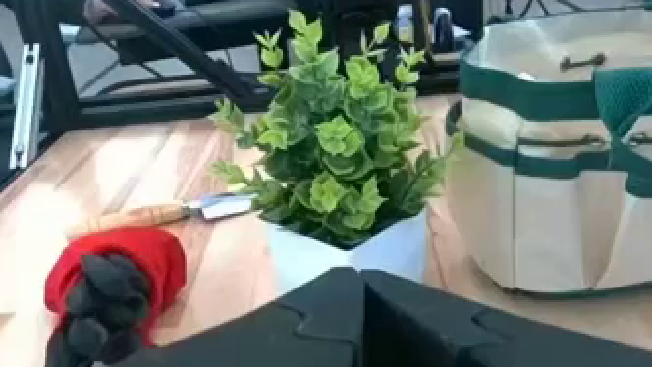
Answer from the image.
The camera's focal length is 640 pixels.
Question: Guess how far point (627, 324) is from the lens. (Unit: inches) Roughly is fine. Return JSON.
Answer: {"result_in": 14}

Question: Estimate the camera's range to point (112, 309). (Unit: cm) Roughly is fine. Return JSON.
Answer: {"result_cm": 34}

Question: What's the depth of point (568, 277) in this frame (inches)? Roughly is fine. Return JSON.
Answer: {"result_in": 14}

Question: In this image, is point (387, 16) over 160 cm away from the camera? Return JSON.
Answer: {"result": false}

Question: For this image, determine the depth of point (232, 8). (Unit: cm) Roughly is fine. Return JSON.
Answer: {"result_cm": 105}

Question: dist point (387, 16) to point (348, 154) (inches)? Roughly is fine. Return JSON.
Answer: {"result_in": 18}

